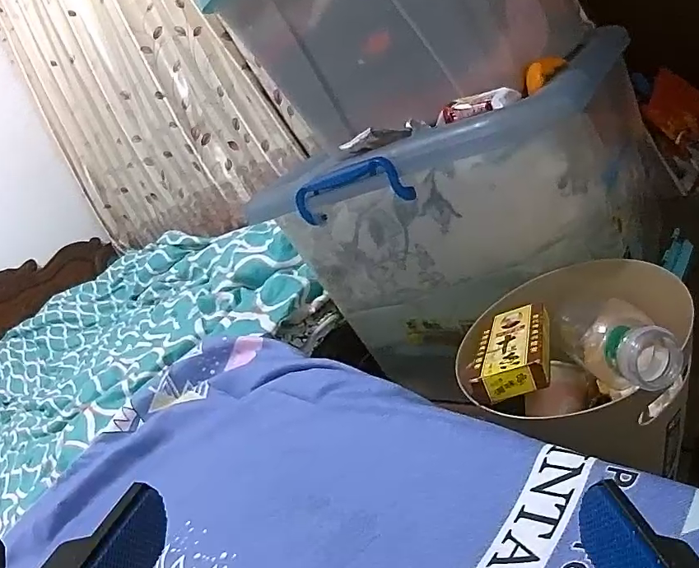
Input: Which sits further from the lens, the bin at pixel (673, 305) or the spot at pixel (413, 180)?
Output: The spot at pixel (413, 180) is the more distant one.
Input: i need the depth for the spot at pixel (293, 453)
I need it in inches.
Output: 16.6 inches from the camera.
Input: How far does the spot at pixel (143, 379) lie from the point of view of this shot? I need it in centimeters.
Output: Approximately 88.8 centimeters.
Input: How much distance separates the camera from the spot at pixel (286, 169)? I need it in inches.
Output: Estimated at 62.3 inches.
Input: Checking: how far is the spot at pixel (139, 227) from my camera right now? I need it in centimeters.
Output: Its depth is about 231.0 centimeters.
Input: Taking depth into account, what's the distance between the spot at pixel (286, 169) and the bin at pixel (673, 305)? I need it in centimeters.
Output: roughly 135.0 centimeters
